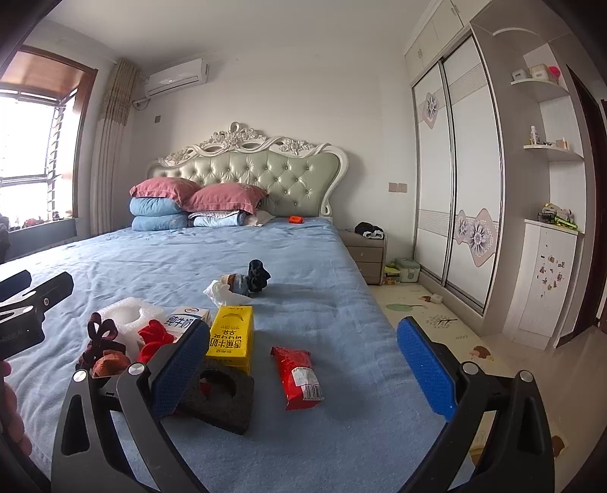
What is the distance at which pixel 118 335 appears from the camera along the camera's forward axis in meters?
0.198

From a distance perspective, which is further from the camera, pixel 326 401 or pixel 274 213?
pixel 274 213

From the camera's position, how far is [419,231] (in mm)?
2075

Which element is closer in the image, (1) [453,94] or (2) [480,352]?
(2) [480,352]

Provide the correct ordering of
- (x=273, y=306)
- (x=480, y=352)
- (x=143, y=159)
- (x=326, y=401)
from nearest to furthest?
(x=326, y=401), (x=273, y=306), (x=480, y=352), (x=143, y=159)

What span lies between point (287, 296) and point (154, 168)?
245.5 cm

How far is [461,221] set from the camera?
1.391 m

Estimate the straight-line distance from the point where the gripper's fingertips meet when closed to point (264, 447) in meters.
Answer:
0.121

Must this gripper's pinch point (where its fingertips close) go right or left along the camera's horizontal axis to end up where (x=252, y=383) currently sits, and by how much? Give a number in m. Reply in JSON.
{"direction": "left", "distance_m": 0.048}

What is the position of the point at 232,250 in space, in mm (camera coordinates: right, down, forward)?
(-268, -20, 870)

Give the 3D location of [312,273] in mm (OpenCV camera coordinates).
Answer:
(28, 49, 635)

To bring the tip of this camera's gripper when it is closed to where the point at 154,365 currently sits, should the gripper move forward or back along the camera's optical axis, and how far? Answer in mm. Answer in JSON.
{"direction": "back", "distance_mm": 62}

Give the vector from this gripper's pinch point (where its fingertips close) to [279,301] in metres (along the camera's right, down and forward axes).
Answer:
(-0.046, 0.053, 0.313)

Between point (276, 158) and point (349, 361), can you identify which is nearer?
point (349, 361)

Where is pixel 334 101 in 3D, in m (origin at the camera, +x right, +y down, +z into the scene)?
(0.311, -1.513, 1.923)

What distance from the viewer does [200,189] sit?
172.1 cm

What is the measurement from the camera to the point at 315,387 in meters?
0.185

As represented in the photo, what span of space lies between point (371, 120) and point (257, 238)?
1713 millimetres

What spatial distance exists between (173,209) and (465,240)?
7.196ft

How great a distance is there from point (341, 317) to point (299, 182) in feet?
5.893

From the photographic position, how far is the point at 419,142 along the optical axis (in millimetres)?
1912

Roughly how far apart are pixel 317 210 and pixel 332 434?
197.6 cm

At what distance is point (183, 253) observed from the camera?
810 millimetres

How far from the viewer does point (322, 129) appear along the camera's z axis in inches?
78.44

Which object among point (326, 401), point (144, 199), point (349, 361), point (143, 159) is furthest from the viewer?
point (143, 159)

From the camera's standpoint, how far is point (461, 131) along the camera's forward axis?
4.057 ft

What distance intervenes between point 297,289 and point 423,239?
1888 millimetres
